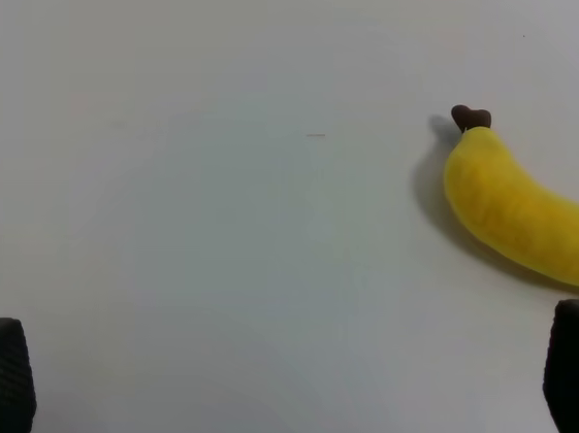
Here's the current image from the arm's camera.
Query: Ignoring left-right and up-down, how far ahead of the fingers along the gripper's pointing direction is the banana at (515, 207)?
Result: 9.6 inches.
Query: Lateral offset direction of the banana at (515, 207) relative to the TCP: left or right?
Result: Right.
